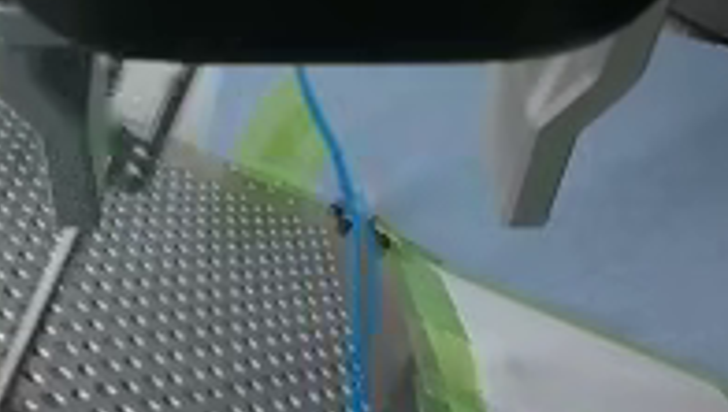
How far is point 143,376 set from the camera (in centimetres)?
48.6

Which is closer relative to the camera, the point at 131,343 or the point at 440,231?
the point at 131,343

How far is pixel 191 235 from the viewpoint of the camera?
2.126ft

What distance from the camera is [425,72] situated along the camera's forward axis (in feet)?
3.838

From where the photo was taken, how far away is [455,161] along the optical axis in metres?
1.085

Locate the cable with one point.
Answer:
(354, 406)

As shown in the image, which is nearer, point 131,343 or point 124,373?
point 124,373

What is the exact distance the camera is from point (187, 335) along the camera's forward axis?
0.539 meters

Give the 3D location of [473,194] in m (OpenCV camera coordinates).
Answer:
(0.099, -0.011, 1.061)

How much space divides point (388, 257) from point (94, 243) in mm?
255

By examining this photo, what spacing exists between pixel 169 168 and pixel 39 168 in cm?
11.8

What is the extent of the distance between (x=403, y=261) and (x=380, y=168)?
282 mm

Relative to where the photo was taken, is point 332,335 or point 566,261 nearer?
point 332,335

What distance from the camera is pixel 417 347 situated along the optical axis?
0.662m

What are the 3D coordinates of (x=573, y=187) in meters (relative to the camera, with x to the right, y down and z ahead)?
(0.195, -0.018, 1.099)

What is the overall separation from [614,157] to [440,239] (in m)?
0.236

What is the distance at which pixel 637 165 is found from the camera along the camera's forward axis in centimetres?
114.5

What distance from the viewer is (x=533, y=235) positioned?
1.040 m
